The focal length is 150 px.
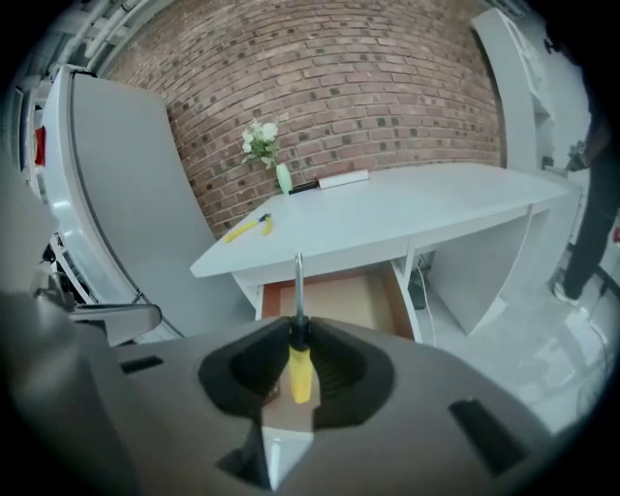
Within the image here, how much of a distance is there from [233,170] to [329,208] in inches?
24.35

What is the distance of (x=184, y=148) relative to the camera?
54.0 centimetres

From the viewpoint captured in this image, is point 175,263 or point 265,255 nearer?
point 265,255

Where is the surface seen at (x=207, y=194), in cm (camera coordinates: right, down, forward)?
(-52.5, -28.8, 67.1)

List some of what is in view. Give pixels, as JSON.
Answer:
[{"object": "screwdriver", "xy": [300, 368]}]

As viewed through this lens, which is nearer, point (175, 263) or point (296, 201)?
point (296, 201)

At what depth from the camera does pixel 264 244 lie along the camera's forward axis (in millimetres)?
196

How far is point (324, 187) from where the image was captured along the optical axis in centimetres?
44.5

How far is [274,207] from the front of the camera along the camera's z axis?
1.312 ft

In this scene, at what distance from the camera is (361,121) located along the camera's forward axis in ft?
1.710

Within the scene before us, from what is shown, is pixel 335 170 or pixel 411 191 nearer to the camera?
pixel 411 191

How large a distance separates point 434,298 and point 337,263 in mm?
908

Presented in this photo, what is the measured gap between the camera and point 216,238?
0.803 metres

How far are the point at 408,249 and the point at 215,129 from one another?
2.885 ft

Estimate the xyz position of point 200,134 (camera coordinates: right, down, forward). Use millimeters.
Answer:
(-522, -562, 516)

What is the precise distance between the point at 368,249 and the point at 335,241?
0.297 feet

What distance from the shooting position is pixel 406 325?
8.52 inches

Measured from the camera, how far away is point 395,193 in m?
0.248
